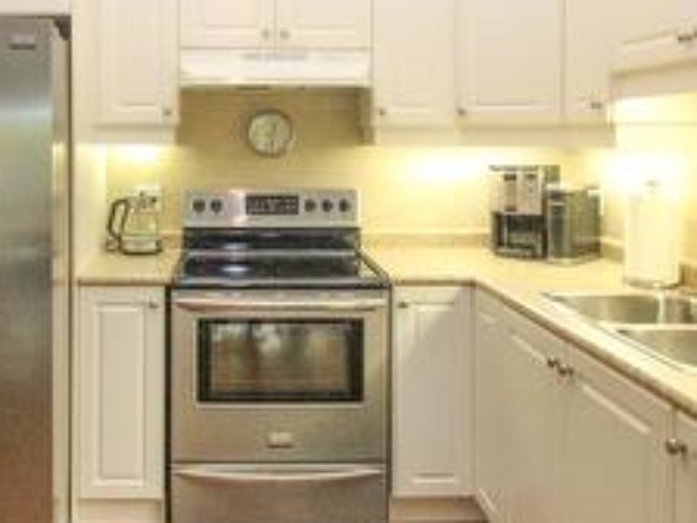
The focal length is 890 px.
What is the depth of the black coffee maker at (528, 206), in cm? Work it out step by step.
Edges: (523, 164), (523, 259)
Physical size ≈ 37.0 cm
Size in the image = 259 - 164 = 95 px
Depth = focal length × physical size / size in the image = 890 × 37.0 / 95 = 346.6 cm
